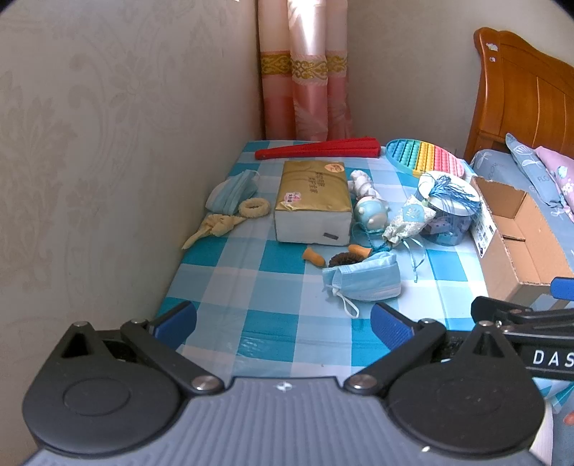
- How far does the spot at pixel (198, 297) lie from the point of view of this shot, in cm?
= 30.1
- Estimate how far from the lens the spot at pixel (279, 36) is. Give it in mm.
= 556
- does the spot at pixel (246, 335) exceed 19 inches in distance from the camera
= No
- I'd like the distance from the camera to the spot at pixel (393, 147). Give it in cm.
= 57.6
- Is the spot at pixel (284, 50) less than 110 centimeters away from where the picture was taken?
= Yes
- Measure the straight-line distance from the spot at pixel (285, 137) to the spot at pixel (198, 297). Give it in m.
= 0.602
